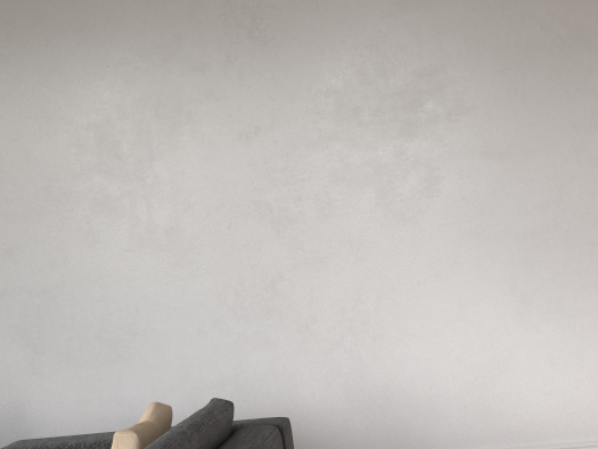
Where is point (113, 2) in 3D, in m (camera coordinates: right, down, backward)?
(-0.97, -1.16, -5.31)

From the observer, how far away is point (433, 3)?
5.06 m

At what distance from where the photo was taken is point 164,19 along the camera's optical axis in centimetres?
527

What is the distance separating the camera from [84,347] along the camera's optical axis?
532cm

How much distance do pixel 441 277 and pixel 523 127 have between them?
84cm

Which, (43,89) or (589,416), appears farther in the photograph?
(43,89)

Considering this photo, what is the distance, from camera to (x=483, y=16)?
5027 millimetres

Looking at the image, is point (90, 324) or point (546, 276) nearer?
point (546, 276)

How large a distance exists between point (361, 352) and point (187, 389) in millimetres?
931

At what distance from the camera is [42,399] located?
5.35 meters

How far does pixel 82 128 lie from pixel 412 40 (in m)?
1.78

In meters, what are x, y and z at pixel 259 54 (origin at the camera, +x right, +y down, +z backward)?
(-0.20, -0.87, -5.19)

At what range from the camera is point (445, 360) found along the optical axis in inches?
198

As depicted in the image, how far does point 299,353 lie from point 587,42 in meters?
2.09

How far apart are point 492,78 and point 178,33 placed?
1622 mm

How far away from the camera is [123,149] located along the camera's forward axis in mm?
5294

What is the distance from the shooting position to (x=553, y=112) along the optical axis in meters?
4.97

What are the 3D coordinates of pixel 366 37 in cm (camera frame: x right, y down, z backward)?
(34, -94, -511)

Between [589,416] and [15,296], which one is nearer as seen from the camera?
[589,416]

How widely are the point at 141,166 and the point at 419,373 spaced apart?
5.85 feet

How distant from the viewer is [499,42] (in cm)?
501
